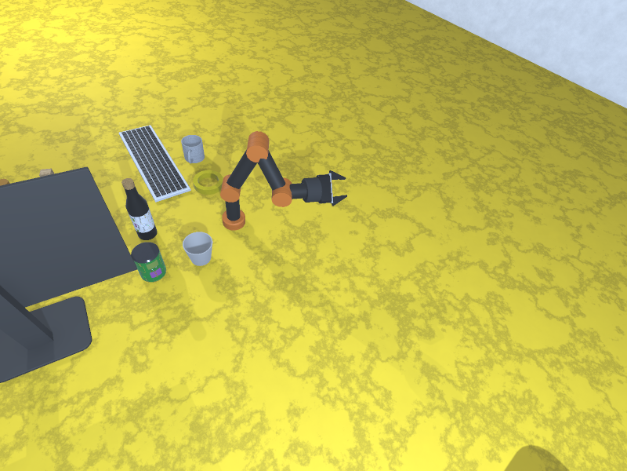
> Compute the depth of the can seen at (149,261) in camera coordinates. Use a full sentence.
From the viewpoint of this photo, the can seen at (149,261) is 0.99 m away.
> Depth estimate for the keyboard seen at (154,163), please. Use a full sentence.
In camera coordinates, the keyboard seen at (154,163) has a depth of 1.36 m.
> Which sits in front relative to the camera, the cup seen at (198,246) or the spot at (488,166)? Use a full sentence.
Checking the cup seen at (198,246) against the spot at (488,166), the one with less depth is the cup seen at (198,246).
> Guess how far the spot at (196,243) is from the lens. Use a full sentence.
Relative to the camera, the spot at (196,243) sits at a depth of 1.13 m.
> How far off is the spot at (150,156) from whoever took this picture? Use a full sentence.
Looking through the camera, the spot at (150,156) is about 1.38 m away.
> From the viewpoint of this shot, is the spot at (67,264) under 1.6 m away? Reply YES or NO.
YES.
> Can you tell if the spot at (170,183) is more than 0.7 m away from the camera? Reply YES or NO.
YES.
> From this vantage point, how far off is the spot at (148,104)? Use a full sentence.
Along the camera's viewing axis, the spot at (148,104) is 1.62 m out.
